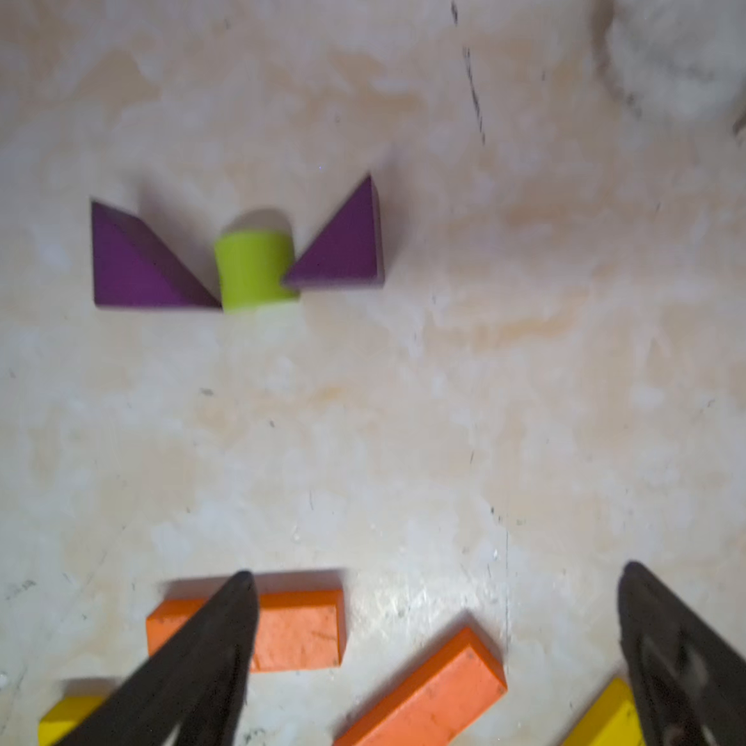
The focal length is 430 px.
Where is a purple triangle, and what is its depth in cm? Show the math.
Pixel: (341, 261)
Endpoints: (324, 228), (384, 277)
Size in pixels = √((384 - 324)² + (277 - 228)²) = 77 px
Actual size ≈ 3.2 cm
Distance from the camera = focal length · actual size / size in pixels = 430 · 3.2 / 77 = 17.9 cm
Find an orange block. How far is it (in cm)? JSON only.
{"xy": [456, 686], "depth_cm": 20.3}
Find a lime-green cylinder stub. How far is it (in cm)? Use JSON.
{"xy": [256, 254], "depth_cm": 19.4}
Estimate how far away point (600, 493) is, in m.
0.22
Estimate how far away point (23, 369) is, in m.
0.21
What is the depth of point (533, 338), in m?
0.21
